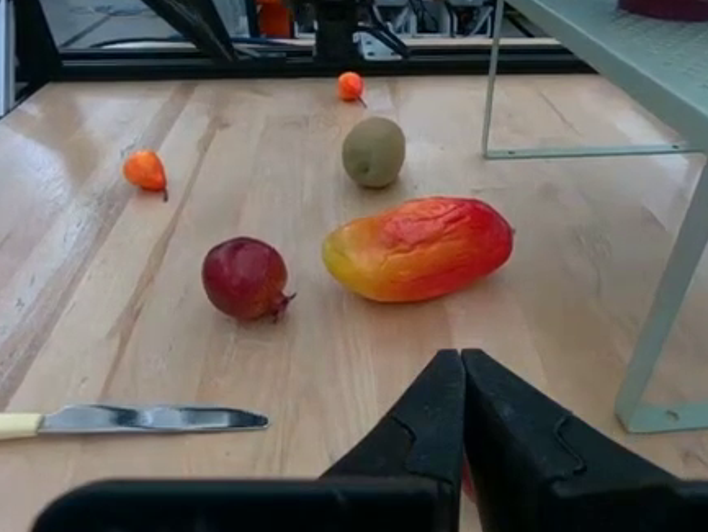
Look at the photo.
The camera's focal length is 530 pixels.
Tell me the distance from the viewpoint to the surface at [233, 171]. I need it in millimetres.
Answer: 495 mm
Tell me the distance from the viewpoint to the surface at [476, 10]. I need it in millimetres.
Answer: 2287 mm
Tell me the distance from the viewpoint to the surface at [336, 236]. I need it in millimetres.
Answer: 334 mm
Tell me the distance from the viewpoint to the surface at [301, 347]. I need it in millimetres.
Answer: 310 mm
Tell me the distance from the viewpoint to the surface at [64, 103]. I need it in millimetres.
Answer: 649 mm
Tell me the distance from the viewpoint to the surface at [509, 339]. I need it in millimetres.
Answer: 307 mm
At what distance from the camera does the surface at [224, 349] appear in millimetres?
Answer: 312 mm
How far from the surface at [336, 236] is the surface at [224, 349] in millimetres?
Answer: 94 mm
